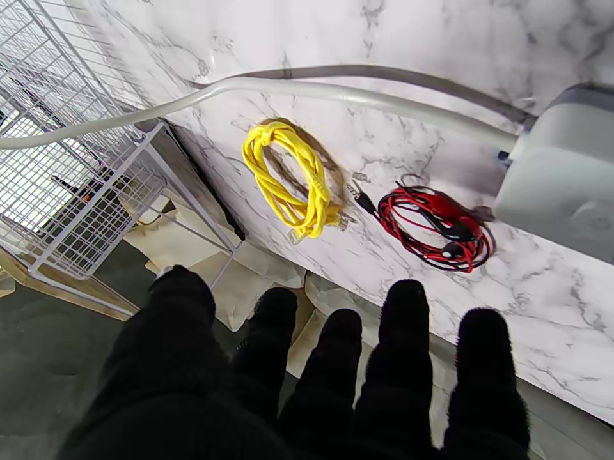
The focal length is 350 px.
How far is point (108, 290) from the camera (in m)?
0.411
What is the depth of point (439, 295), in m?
0.326
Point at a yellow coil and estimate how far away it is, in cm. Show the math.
Location: (310, 214)
Edge pixels: (262, 125), (321, 230)
Size in pixels = sqrt((321 - 262)^2 + (230 - 125)^2) = 120 px
Actual size ≈ 8.6 cm
Depth = focal length * actual size / size in pixels = 350 * 8.6 / 120 = 25.1 cm
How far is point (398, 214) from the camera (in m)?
0.239
